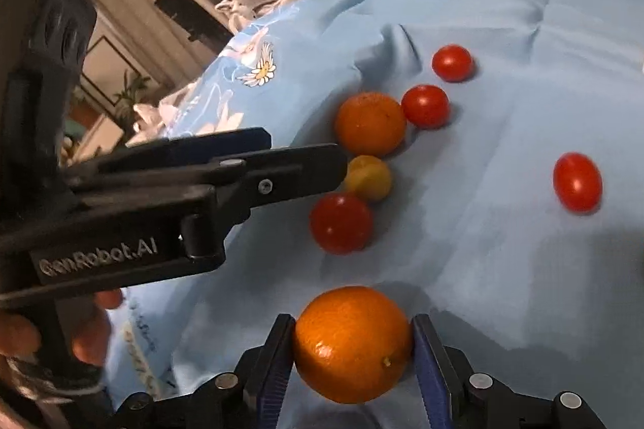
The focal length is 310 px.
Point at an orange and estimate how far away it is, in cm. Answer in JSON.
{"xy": [352, 334], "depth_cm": 9.8}
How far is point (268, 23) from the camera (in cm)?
39.4
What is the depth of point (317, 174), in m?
0.110
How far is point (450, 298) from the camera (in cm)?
13.1
